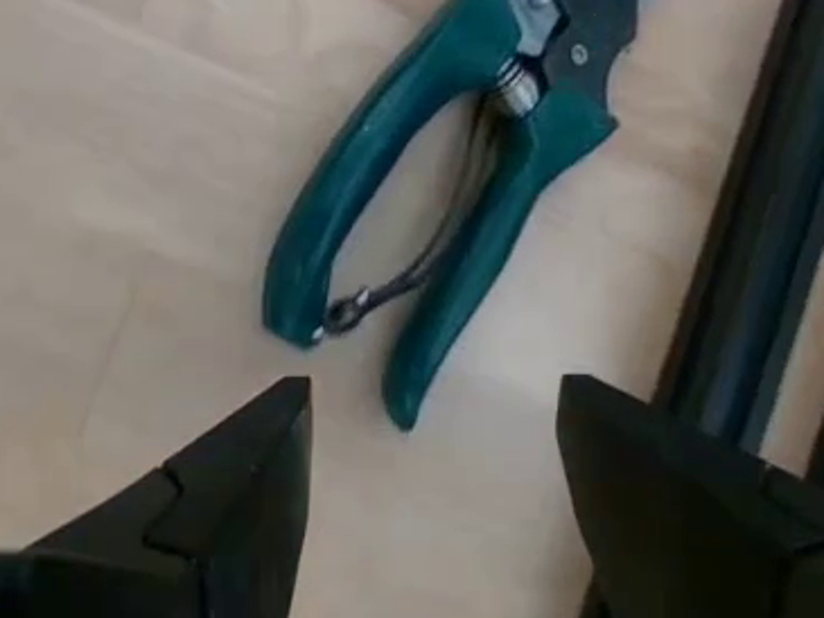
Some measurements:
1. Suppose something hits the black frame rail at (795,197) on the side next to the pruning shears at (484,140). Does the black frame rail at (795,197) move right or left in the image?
Right
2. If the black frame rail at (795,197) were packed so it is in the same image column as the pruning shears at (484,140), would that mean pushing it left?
Yes
